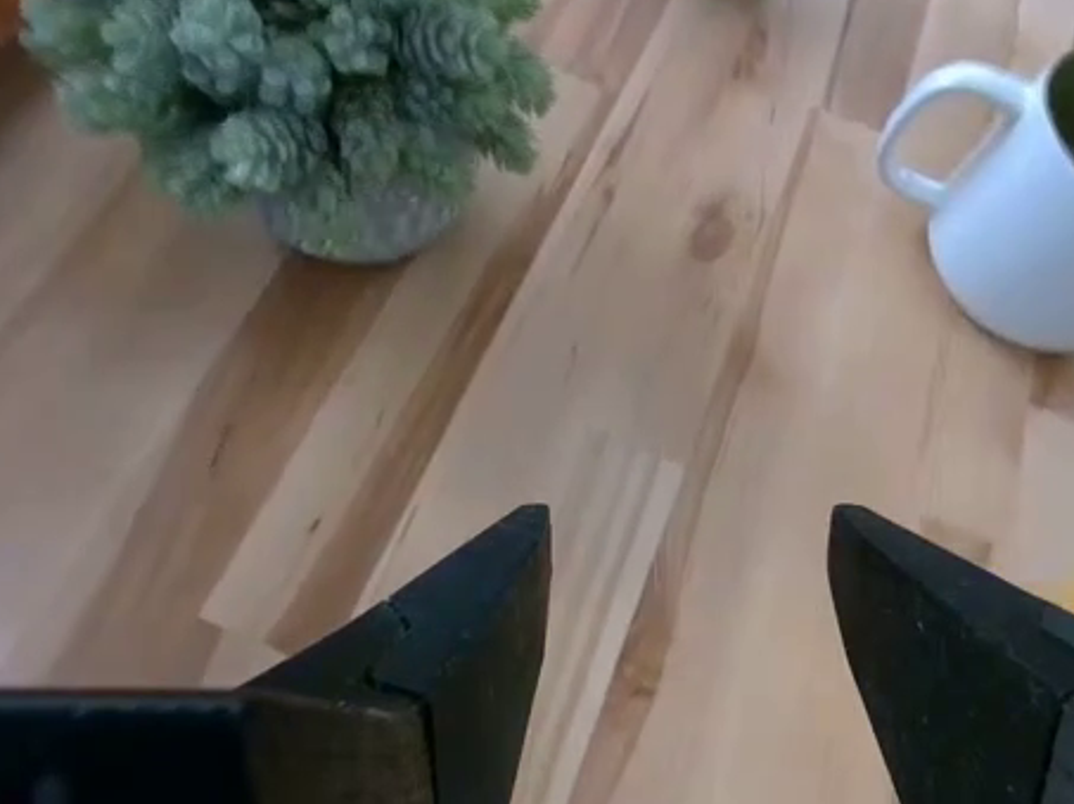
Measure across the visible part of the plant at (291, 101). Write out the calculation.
Real span ≈ 13.6 cm
Opposite edges: (62, 101), (548, 101)
Span in pixels = 548 - 62 = 486 px
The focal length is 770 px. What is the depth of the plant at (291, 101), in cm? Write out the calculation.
Depth = focal length × real span / span in pixels = 770 × 13.6 / 486 = 21.5 cm
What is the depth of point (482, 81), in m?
0.221
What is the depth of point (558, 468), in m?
0.284
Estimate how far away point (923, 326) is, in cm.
34.1
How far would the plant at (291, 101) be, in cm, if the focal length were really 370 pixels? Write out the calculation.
Depth = focal length × real span / span in pixels = 370 × 13.6 / 486 = 10.4 cm
